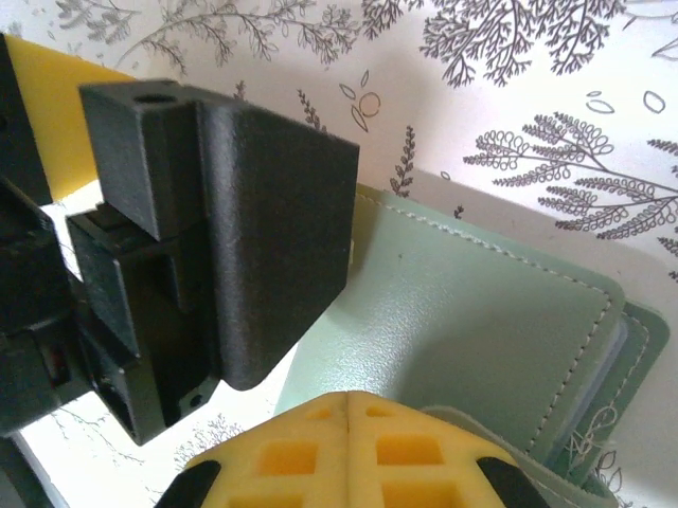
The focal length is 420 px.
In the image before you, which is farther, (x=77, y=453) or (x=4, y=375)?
(x=77, y=453)

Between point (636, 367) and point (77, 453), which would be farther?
point (77, 453)

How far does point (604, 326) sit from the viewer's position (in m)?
0.083

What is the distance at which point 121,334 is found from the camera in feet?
0.236

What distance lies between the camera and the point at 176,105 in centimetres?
6.2

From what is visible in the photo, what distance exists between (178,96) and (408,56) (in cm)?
7.9

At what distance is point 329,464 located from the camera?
2.45 inches

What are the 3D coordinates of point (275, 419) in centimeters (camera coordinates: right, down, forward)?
(-1.2, 3.1, 7.7)

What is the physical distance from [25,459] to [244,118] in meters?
0.288

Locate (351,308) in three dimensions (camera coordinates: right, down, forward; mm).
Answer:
(2, 15, 110)

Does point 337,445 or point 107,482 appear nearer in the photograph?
point 337,445

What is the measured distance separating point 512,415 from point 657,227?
0.053 m

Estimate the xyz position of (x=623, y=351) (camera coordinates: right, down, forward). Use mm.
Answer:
(62, 22, 91)

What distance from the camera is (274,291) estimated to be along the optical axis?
81 mm

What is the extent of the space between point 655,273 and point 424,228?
5.3 centimetres

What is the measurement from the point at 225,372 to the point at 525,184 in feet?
0.280

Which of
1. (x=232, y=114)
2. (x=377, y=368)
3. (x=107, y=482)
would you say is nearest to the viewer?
(x=232, y=114)

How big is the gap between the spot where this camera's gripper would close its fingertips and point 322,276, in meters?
0.031

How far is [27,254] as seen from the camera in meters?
0.066

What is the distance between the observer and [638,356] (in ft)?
0.296

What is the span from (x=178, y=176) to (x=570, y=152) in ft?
0.295

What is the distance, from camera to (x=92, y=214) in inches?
2.84

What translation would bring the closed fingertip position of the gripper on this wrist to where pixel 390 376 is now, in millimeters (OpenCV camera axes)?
(11, -5, 11)

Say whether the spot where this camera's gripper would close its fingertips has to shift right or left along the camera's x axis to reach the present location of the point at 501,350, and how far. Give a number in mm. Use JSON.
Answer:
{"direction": "right", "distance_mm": 34}

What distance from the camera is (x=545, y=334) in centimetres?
8.8

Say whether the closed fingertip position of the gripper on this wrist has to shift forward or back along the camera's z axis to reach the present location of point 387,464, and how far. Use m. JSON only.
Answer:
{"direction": "back", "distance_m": 0.022}

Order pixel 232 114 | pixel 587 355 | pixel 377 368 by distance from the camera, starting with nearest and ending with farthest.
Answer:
pixel 232 114
pixel 587 355
pixel 377 368
